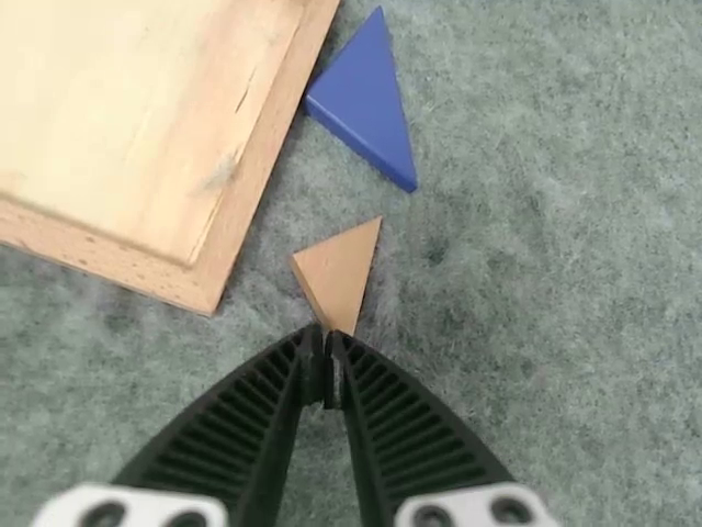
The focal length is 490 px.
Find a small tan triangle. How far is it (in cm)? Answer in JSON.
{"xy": [332, 269], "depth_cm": 15.4}
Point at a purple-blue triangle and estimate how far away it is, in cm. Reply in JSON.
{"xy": [354, 99], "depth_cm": 16.8}
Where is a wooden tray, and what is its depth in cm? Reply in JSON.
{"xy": [147, 110], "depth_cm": 14.8}
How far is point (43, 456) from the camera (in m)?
0.126
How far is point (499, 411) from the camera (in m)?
0.171
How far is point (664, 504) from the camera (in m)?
0.186
